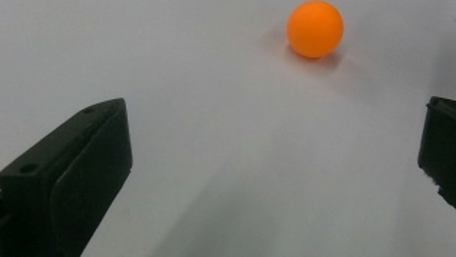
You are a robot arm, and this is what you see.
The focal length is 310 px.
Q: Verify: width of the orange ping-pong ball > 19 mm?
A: Yep
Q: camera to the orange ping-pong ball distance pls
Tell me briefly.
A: 208 mm.
